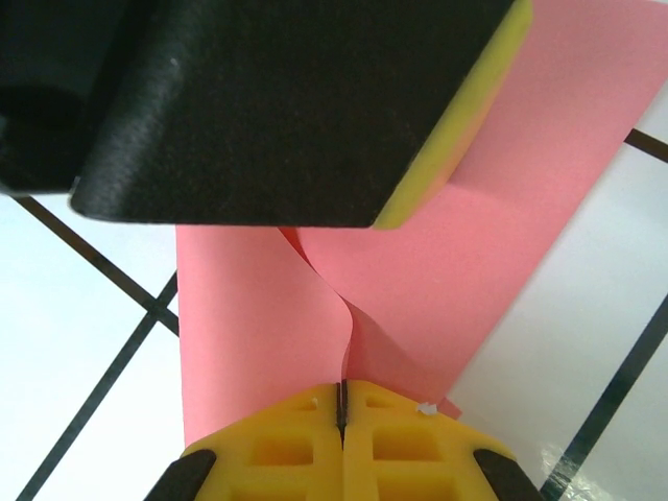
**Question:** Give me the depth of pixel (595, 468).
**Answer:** 0.086 meters

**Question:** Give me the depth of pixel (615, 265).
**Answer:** 0.091 meters

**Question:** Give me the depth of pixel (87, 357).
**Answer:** 0.111 meters

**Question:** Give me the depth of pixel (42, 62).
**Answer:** 0.039 meters

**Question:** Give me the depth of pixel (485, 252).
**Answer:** 0.096 meters

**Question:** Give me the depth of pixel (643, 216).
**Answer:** 0.091 meters

